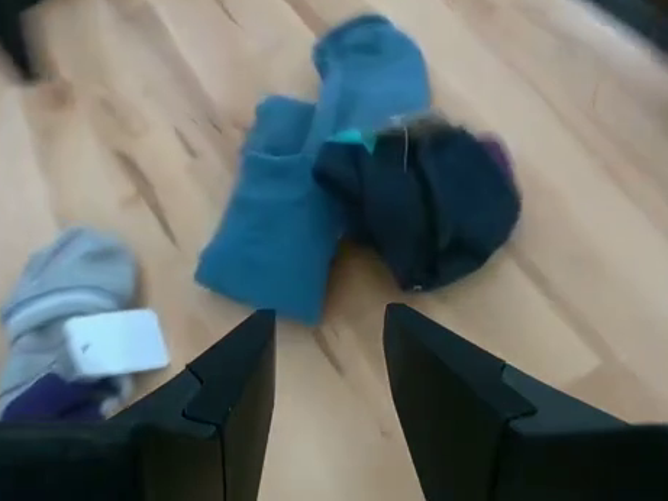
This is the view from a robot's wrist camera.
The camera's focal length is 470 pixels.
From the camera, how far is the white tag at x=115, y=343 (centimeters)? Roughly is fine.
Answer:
25
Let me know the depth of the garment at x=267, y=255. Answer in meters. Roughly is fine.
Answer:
0.24
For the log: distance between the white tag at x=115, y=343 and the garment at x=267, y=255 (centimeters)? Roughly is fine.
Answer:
9
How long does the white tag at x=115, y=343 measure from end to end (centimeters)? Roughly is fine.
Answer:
5
